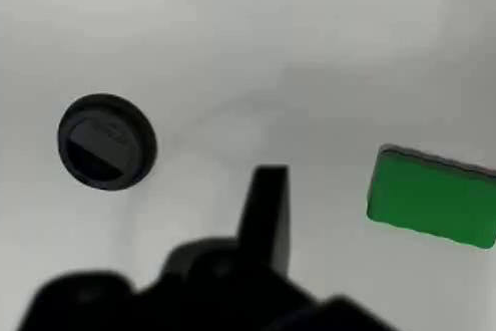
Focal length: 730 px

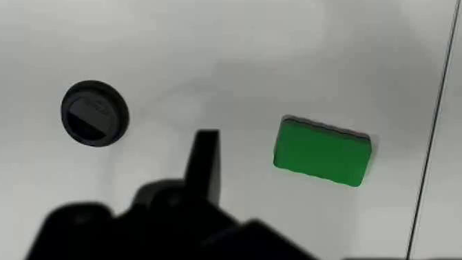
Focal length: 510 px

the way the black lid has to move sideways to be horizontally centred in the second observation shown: right.
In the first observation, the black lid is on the left.
